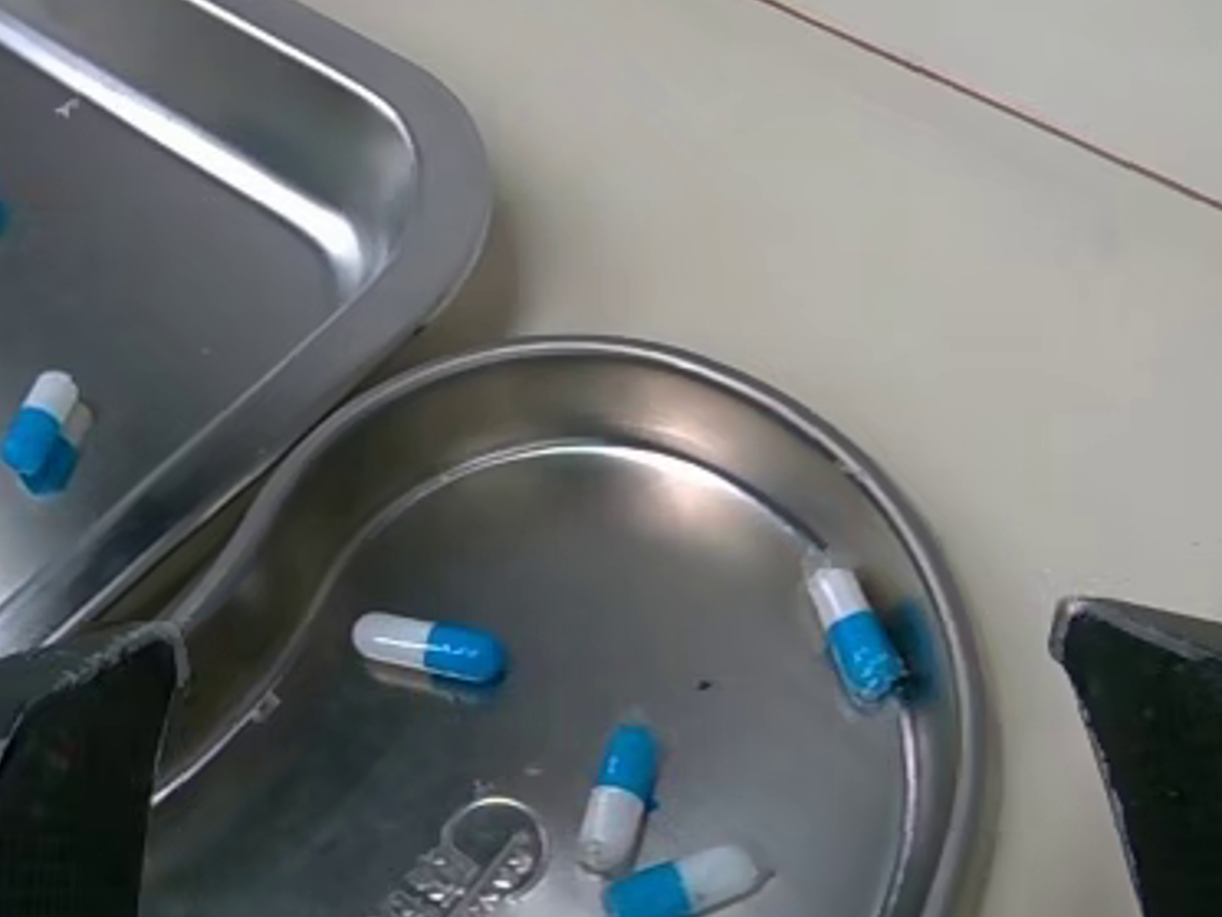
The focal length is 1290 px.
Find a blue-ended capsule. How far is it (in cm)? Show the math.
Location: (868, 665)
Edges: (818, 564), (885, 699)
Apparent span = sqrt((885 - 818)^2 + (699 - 564)^2) = 151 px
Real span ≈ 2.2 cm
Distance = focal length * real span / apparent span = 1290 * 2.2 / 151 = 18.8 cm
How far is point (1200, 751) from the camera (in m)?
0.082
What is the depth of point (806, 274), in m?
0.221
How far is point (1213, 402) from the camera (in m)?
0.200
